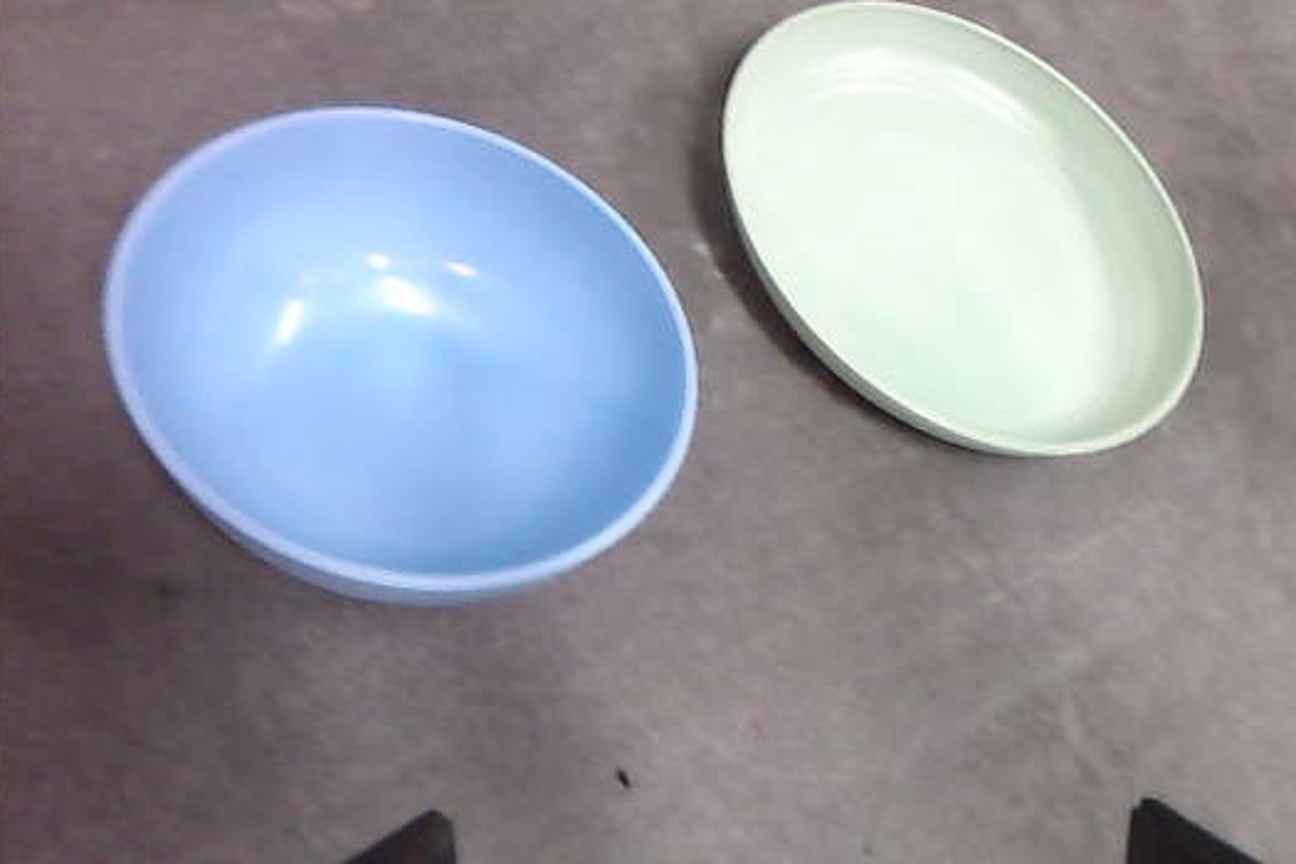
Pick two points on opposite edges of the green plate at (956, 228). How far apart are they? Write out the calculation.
Physical size ≈ 19.8 cm
Edge pixels: (765, 38), (1152, 425)
Size in pixels = √((1152 − 765)² + (425 − 38)²) = 547 px
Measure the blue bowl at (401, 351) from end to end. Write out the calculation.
Physical size ≈ 13.4 cm
Edge pixels: (109, 355), (692, 355)
Size in pixels = 692 − 109 = 583 px
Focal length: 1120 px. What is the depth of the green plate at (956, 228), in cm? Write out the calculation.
Depth = focal length × physical size / size in pixels = 1120 × 19.8 / 547 = 40.5 cm
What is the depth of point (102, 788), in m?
0.257
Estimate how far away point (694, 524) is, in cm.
34.7
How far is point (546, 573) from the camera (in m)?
0.259
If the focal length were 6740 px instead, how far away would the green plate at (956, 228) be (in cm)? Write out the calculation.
Depth = focal length × physical size / size in pixels = 6740 × 19.8 / 547 = 244.0 cm
